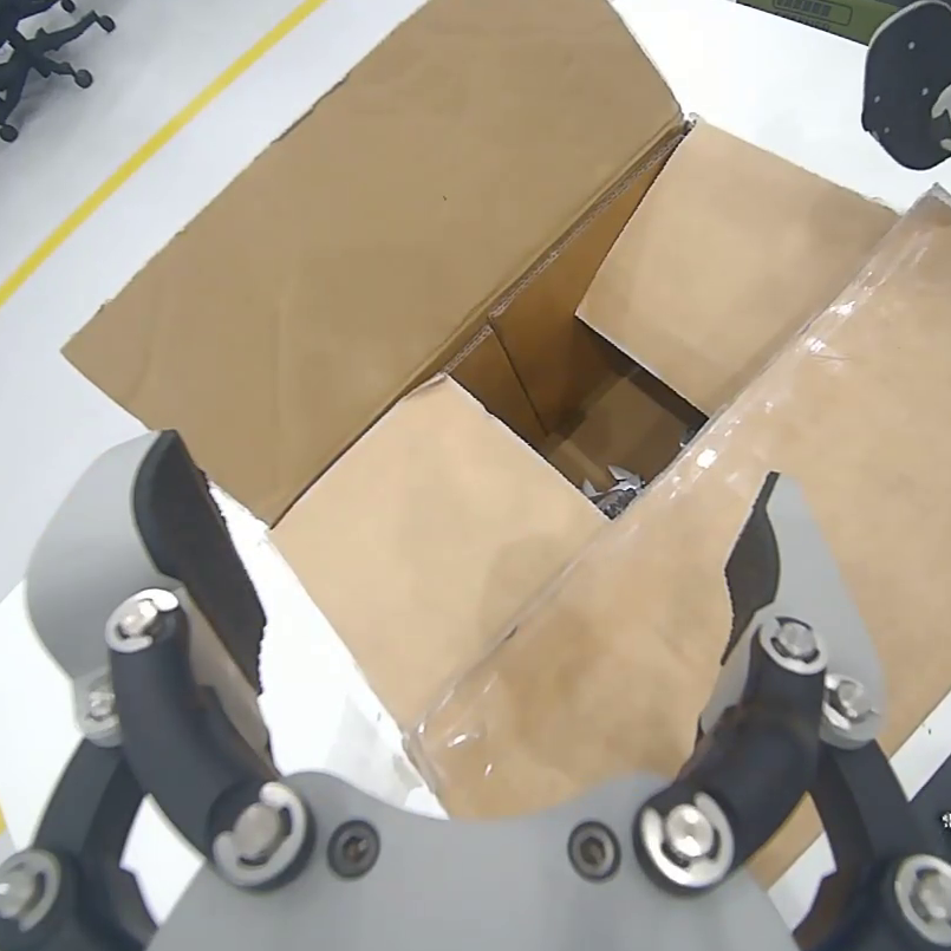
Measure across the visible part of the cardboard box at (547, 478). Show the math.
True span ≈ 30.8 cm
Edges: (360, 663), (843, 189)
Span in the image = √((843 − 360)² + (663 − 189)²) = 677 px
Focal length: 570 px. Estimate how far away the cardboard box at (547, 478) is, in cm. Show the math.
Distance from the camera = focal length × true span ÷ span in the image = 570 × 30.8 ÷ 677 = 25.9 cm
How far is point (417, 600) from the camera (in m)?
0.244
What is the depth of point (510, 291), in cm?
28.9
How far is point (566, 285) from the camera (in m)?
0.310
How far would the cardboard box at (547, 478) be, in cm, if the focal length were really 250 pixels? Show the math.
Distance from the camera = focal length × true span ÷ span in the image = 250 × 30.8 ÷ 677 = 11.4 cm
